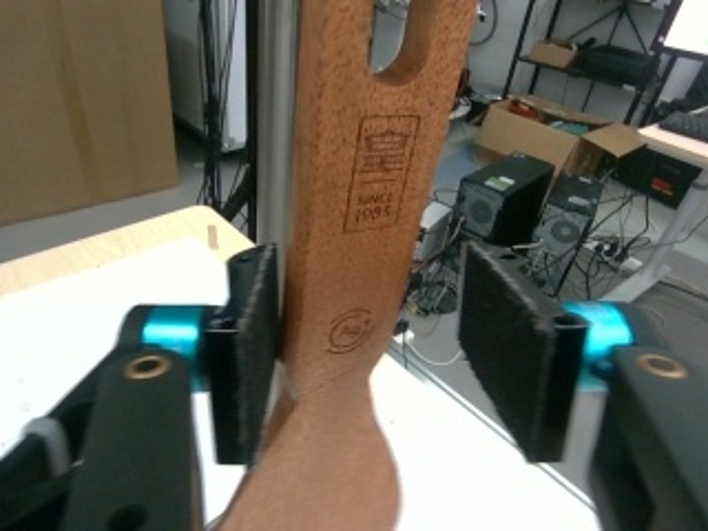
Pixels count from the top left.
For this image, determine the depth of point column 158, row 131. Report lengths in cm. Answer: 195.9
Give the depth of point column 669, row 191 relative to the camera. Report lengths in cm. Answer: 240.9
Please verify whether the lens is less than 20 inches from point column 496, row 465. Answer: yep
